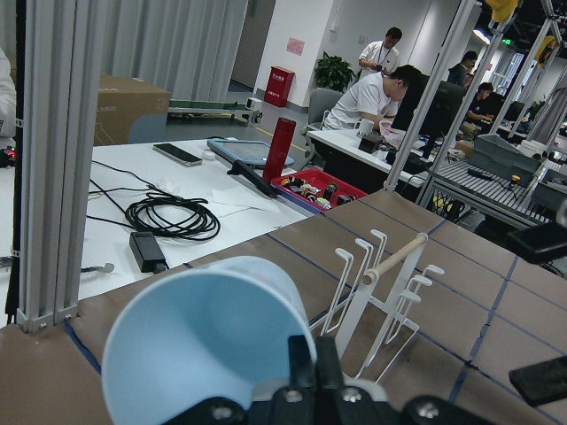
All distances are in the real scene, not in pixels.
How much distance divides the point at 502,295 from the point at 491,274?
0.106m

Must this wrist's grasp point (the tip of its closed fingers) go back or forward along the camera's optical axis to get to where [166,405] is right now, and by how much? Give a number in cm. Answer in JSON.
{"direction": "forward", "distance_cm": 2.0}

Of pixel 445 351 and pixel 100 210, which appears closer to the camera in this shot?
pixel 445 351

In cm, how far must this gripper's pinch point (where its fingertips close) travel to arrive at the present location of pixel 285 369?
4.4

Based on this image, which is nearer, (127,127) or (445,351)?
(445,351)

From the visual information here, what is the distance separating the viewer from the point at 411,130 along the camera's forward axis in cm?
137.8

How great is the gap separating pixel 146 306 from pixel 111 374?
0.098 feet

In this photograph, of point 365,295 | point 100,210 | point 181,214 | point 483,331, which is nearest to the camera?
point 365,295

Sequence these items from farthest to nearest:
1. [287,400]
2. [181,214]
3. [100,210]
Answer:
[181,214]
[100,210]
[287,400]

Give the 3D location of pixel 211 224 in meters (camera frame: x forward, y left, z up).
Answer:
(1.018, 0.184, -0.025)

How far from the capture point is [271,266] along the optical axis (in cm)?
21.1

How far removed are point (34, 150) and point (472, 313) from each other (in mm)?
861

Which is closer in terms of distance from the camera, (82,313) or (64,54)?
(64,54)

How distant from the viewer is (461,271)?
1.071m

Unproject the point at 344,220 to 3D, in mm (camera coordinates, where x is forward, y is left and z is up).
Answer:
(1141, -162, -18)

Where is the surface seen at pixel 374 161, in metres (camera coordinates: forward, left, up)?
(2.121, -0.457, 0.272)

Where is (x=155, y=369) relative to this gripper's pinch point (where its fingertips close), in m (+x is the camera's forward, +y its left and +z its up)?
(0.026, 0.072, -0.013)

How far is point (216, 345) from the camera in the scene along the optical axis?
0.216m

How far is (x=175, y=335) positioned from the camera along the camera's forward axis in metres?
0.201

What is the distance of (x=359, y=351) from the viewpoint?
0.670m

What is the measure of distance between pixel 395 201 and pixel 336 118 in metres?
1.612

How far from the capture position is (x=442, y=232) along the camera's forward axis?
4.223ft

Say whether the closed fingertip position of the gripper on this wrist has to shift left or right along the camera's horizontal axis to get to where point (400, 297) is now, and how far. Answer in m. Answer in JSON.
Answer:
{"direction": "right", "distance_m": 0.144}

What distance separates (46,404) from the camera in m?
0.443

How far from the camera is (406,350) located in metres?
0.713

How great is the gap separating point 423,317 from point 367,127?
6.045 ft

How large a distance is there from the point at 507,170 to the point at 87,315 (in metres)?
2.298
